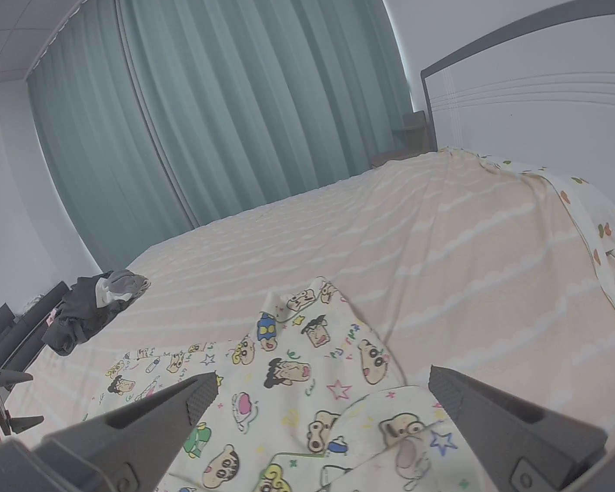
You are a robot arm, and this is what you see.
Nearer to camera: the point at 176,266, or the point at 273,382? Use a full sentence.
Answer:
Between the point at 176,266 and the point at 273,382, the lens is nearest to the point at 273,382.
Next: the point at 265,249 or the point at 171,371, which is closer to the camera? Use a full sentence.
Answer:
Weighing the point at 265,249 against the point at 171,371 for camera distance, the nearer is the point at 171,371.
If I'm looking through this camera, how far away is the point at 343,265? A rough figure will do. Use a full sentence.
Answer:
Looking through the camera, the point at 343,265 is about 0.43 meters away.
